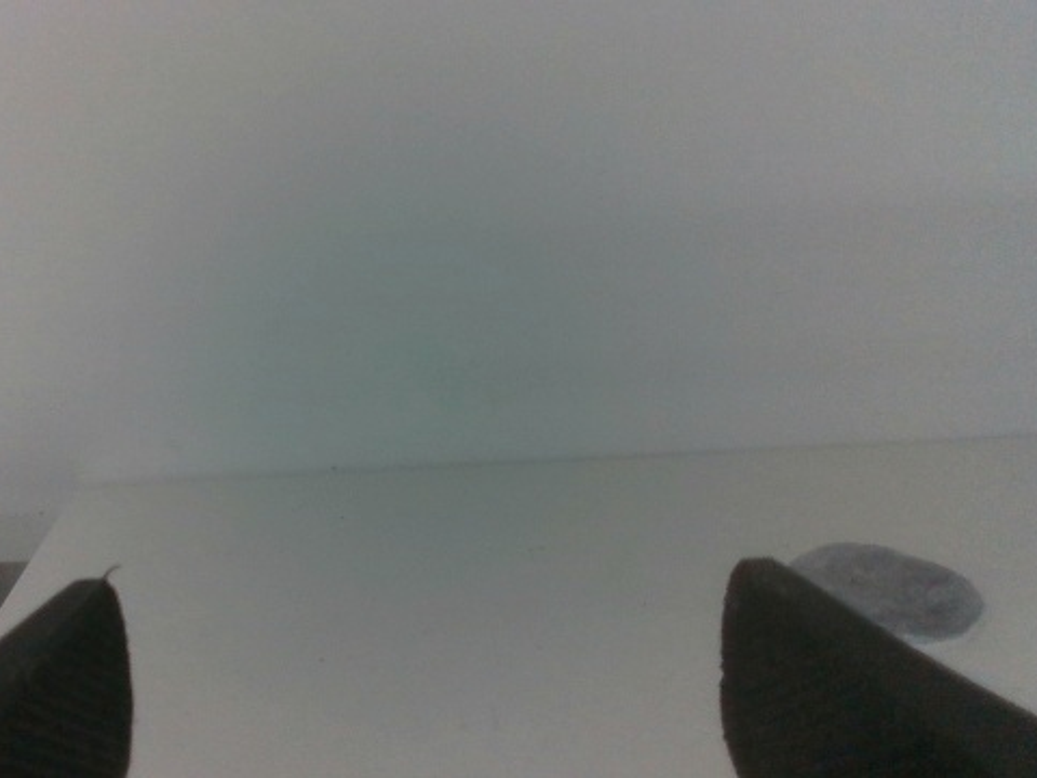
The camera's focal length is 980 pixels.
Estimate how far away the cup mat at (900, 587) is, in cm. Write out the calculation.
True size ≈ 8.6 cm
Endpoints: (829, 543), (968, 630)
Apparent size = √((968 − 829)² + (630 − 543)²) = 164 px
Depth = focal length × true size / apparent size = 980 × 8.6 / 164 = 51.4 cm
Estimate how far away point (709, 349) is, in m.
0.65
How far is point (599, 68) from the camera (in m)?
0.57
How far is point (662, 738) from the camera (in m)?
0.41
